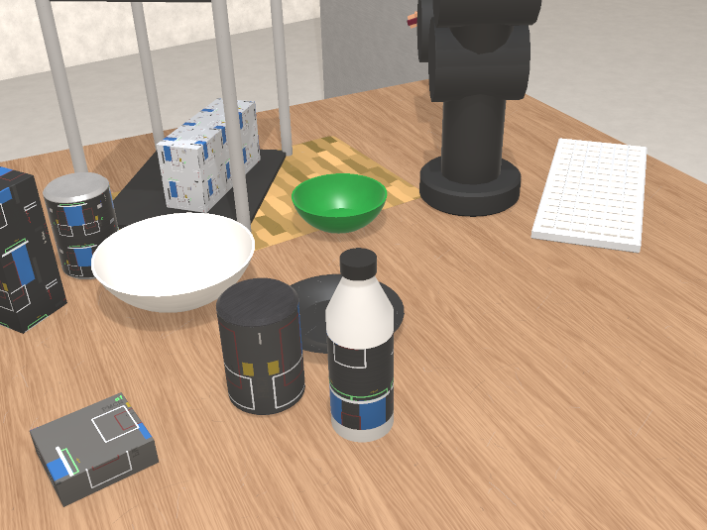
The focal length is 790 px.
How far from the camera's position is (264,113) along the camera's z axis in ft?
4.564

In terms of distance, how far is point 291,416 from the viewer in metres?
0.736

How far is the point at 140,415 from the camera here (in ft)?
2.435

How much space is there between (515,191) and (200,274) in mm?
429

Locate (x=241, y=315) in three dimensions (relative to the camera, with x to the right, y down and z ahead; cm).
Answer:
(-9.7, 4.4, 68.6)

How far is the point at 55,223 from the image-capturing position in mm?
908

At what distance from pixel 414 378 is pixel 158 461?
253 millimetres

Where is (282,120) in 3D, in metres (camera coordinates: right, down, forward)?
(-0.109, -0.220, 1.203)

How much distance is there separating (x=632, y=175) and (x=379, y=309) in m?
0.611

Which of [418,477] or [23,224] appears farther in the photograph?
[23,224]

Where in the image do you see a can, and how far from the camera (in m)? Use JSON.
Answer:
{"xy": [79, 219], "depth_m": 0.898}

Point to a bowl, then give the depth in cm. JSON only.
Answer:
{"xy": [339, 201], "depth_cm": 107.6}

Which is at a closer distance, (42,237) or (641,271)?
(42,237)

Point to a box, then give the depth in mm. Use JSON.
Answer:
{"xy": [2, 247], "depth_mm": 804}

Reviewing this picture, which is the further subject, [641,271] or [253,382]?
[641,271]

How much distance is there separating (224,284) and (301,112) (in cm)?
61.9

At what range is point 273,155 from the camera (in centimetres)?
122.2

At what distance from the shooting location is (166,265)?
954 mm

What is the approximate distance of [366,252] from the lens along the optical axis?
0.643 metres

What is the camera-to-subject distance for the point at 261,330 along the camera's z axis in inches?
26.84
